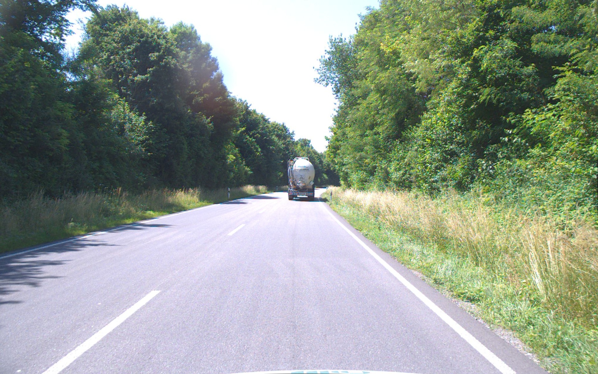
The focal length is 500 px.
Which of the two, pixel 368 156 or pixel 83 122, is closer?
pixel 83 122

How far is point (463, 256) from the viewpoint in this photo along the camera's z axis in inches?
392

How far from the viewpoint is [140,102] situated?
132 feet

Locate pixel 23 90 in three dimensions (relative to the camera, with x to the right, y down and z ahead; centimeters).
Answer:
(-1156, -368, 2072)

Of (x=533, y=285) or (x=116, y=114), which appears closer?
(x=533, y=285)

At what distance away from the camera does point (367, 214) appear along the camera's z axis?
817 inches

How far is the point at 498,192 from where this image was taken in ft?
47.8

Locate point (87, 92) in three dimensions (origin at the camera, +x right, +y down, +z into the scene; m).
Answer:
(-12.80, -5.19, 29.83)

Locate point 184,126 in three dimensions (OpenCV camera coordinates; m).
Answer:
(-10.34, -4.76, 43.49)

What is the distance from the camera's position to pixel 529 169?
47.5ft

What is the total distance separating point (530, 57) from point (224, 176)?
47.8 meters

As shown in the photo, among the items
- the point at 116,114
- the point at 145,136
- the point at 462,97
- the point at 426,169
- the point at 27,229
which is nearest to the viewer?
the point at 27,229

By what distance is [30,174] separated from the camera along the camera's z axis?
21527mm

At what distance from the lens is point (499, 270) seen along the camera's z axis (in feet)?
27.1

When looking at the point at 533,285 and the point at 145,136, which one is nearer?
the point at 533,285

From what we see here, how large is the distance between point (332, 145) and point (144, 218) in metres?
45.0

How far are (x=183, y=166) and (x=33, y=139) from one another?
22.1 meters

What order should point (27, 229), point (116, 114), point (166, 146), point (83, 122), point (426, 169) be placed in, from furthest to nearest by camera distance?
point (166, 146) > point (116, 114) > point (83, 122) > point (426, 169) > point (27, 229)

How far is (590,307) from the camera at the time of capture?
5.63m

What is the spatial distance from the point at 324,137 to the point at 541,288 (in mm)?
58755

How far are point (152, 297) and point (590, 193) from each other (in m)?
9.45

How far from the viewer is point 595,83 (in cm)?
1098

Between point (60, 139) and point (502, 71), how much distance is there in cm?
2028
